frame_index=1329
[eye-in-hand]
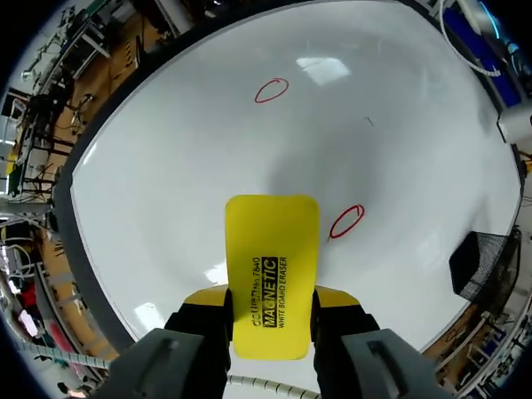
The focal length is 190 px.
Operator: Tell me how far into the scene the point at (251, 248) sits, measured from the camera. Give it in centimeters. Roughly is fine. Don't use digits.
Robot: nine centimetres
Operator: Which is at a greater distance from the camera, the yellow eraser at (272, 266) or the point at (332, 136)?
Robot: the point at (332, 136)
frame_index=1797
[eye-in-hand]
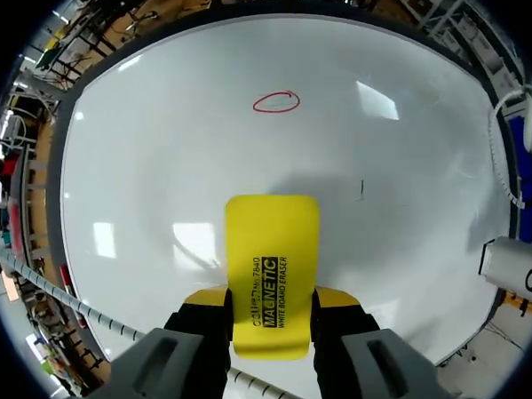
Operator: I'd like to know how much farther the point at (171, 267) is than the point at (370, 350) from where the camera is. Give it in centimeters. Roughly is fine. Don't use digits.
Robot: twelve centimetres
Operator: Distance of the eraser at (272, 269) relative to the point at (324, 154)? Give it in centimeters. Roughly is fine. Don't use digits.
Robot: eleven centimetres
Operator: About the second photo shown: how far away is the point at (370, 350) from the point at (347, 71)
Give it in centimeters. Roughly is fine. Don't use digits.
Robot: twenty-two centimetres
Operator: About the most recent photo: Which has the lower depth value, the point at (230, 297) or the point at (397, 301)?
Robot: the point at (230, 297)
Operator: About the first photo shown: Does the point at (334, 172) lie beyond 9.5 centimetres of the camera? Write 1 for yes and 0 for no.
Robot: 1
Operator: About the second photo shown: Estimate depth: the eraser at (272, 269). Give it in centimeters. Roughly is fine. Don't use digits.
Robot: nine centimetres
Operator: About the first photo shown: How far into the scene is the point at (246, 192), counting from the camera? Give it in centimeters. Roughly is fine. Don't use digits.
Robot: seventeen centimetres
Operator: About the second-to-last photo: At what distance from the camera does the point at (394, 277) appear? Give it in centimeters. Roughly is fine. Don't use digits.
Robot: fifteen centimetres
